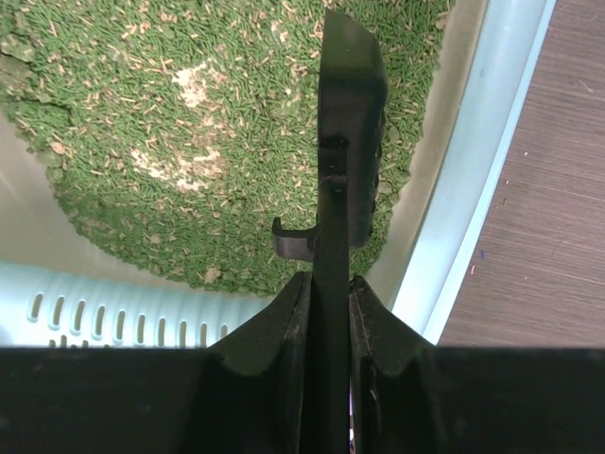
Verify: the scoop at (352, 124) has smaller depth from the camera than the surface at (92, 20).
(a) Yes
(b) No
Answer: (a) Yes
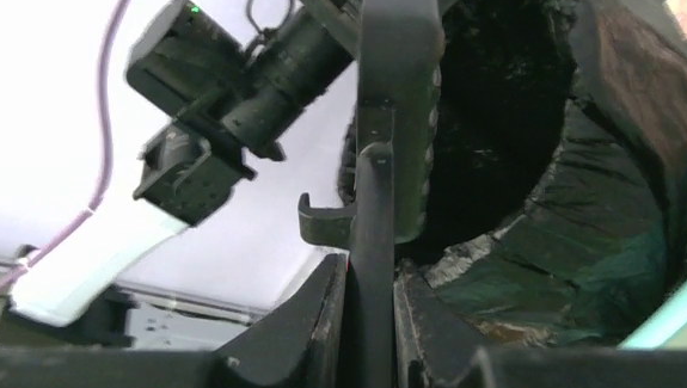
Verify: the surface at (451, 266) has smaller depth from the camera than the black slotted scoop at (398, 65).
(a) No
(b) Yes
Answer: (a) No
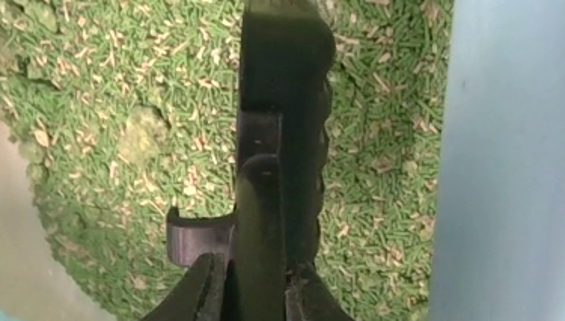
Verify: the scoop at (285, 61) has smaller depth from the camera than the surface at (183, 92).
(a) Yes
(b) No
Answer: (a) Yes
